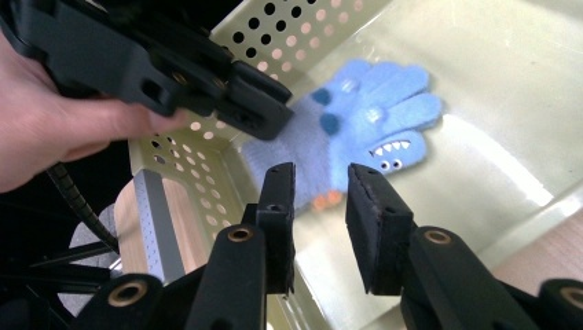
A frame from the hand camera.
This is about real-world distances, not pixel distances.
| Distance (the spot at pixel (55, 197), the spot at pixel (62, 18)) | 1.299 m. |
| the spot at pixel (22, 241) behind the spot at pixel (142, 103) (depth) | 0.964 m. |
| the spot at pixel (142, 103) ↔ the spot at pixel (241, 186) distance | 0.135 m. |
